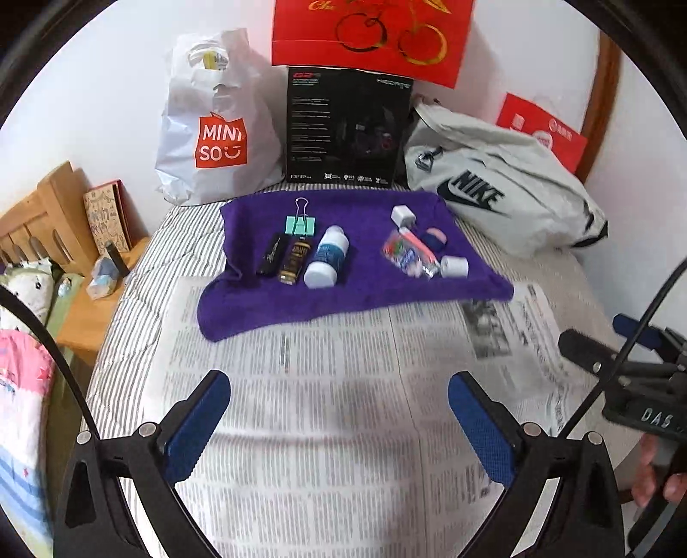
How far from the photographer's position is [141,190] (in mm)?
514

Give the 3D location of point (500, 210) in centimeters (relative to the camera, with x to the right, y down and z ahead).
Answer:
(27.1, -14.9, 36.6)

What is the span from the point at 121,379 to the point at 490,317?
0.462 meters

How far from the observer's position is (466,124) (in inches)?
13.21

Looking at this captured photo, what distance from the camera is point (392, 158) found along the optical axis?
43.9 centimetres

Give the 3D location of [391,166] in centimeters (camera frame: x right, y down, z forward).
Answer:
(10.0, -25.2, 45.3)

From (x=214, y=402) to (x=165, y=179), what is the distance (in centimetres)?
46.3

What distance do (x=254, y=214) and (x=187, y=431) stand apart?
35.7cm

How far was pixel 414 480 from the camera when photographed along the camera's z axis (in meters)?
0.183

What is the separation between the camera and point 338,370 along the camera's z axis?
0.837 ft

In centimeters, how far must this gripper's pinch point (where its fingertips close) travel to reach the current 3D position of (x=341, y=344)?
14.4

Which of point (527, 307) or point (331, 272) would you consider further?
point (527, 307)

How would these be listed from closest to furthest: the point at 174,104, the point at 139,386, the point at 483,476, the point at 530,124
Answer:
the point at 483,476
the point at 139,386
the point at 174,104
the point at 530,124

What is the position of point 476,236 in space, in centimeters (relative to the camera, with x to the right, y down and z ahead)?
(25.0, -11.2, 42.4)

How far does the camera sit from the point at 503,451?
60mm

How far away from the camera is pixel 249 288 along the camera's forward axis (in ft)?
0.945

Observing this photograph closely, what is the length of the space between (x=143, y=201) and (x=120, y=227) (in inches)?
3.96

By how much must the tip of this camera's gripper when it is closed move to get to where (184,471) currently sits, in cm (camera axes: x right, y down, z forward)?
(-4.9, 2.1, -7.0)

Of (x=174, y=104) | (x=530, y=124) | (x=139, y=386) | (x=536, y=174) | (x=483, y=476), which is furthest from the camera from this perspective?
(x=530, y=124)

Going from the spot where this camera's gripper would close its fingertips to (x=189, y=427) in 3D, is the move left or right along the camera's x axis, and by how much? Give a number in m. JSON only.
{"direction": "left", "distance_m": 0.049}

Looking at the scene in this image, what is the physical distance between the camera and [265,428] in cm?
20.8

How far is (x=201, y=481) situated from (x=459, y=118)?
59.7 cm

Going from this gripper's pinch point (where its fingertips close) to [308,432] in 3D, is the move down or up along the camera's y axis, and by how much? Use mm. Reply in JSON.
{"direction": "down", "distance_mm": 83}

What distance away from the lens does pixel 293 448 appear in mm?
192

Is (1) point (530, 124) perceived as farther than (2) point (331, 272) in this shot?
Yes

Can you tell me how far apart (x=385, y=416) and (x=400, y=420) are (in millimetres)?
15

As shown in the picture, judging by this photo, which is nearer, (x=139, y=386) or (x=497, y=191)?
(x=139, y=386)
